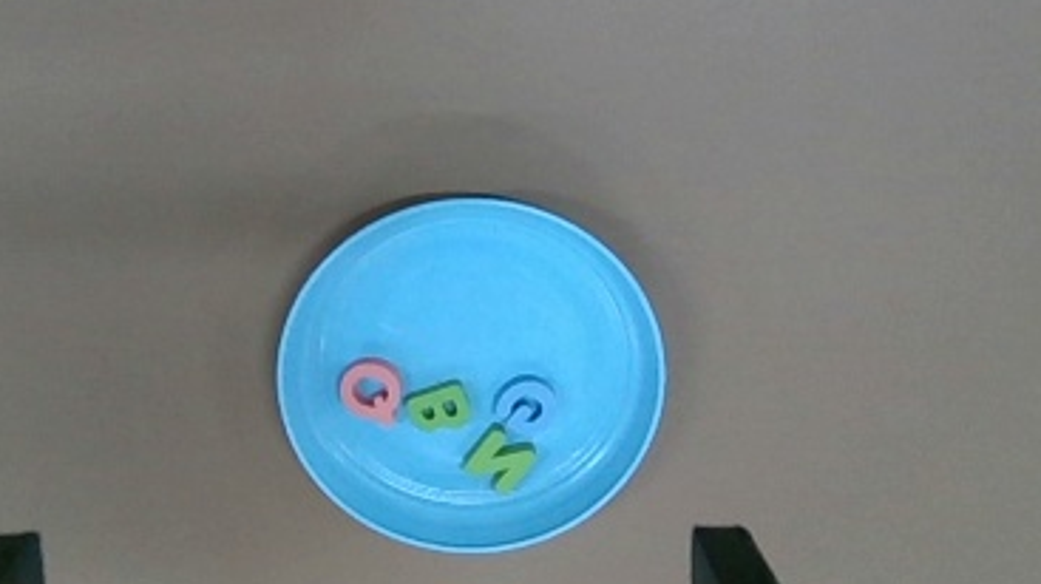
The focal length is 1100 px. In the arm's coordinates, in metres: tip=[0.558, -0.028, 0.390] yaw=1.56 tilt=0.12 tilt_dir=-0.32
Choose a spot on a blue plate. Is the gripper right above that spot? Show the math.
Blue plate: at (375, 474)
Where the gripper would land: (440, 84)
Error right in the picture ≈ -0.036 m
Error up in the picture ≈ -0.212 m
Picture right, in the arm's axes = (cos(yaw), sin(yaw)) = (cos(1.56), sin(1.56)) = (0.011, 1.000)
Picture up, in the arm's axes = (-sin(yaw), cos(yaw)) = (-1.000, 0.011)
Move = error right · picture right + error up · picture up = -0.036 · (0.011, 1.000) + (-0.212) · (-1.000, 0.011) = (0.212, -0.038) m
New position = tip + move = (0.558, -0.028) + (0.212, -0.038) = (0.770, -0.066) m
Distance to move = √(0.212² + (-0.038)²) = 0.215 m
Lined up (within 0.02 m)? 0.215 ≥ 0.02, so no
